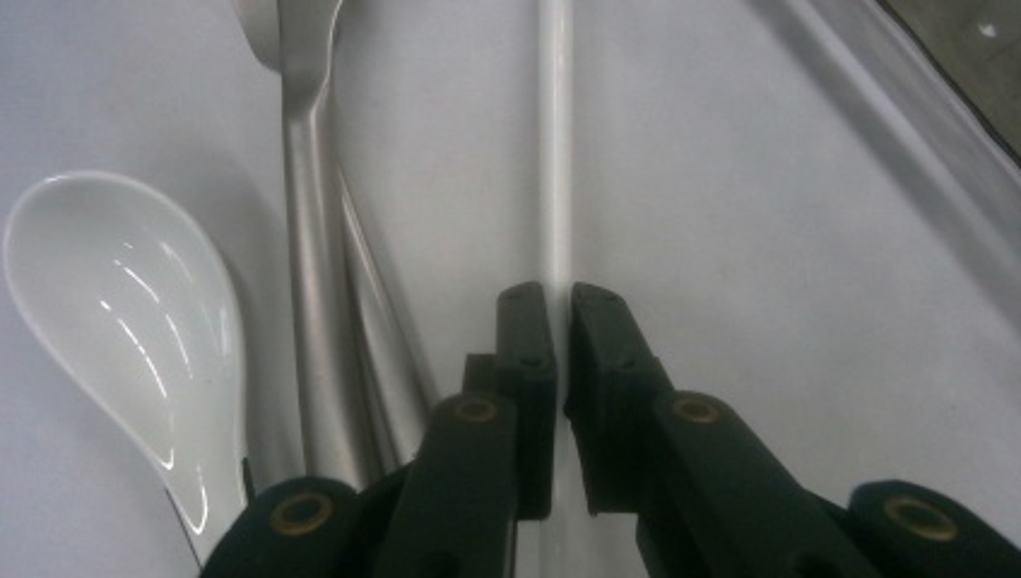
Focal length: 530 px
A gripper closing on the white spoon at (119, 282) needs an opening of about 1.5 in.
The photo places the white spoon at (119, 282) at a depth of 4.4 in.
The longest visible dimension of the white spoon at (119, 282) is 2.7 in.
